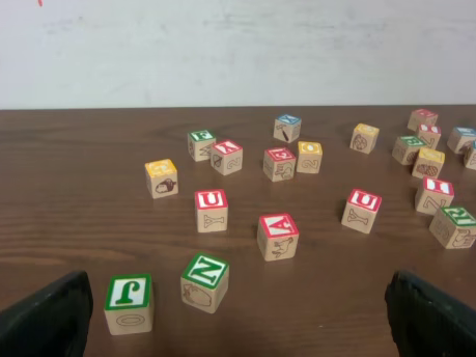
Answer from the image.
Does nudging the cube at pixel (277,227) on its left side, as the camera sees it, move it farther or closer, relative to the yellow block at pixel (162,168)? farther
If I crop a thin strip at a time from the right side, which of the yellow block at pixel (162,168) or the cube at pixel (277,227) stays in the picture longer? the yellow block
